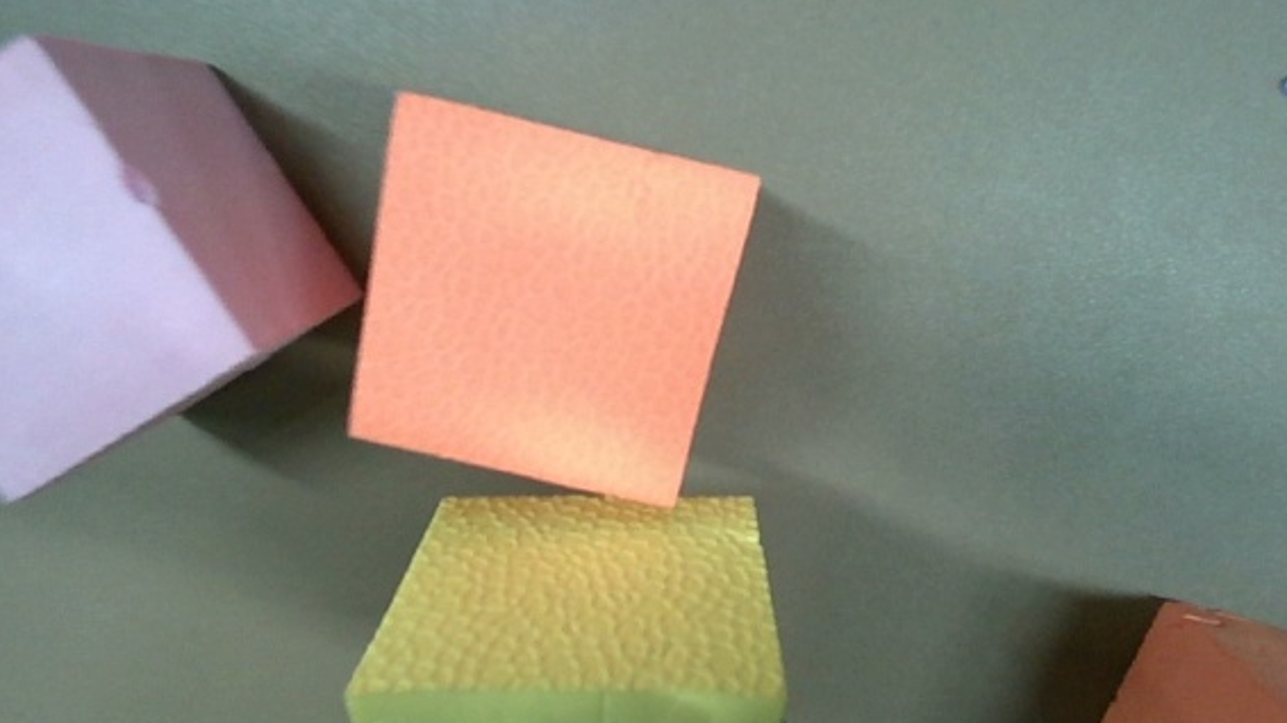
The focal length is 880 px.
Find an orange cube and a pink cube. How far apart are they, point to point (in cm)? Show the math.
Orange cube: pixel (555, 264), depth: about 14.5 cm
Pink cube: pixel (117, 248), depth: about 15.0 cm
Difference in the image plane: about 7.6 cm
Depth difference = 15.0 - 14.5 = 0.5 cm
Straight-line distance = sqrt(difference in the image plane^2 + depth difference^2) = sqrt(7.6^2 + 0.5^2) = 7.6 cm
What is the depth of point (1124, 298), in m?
0.20
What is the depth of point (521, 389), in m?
0.15
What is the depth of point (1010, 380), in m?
0.21
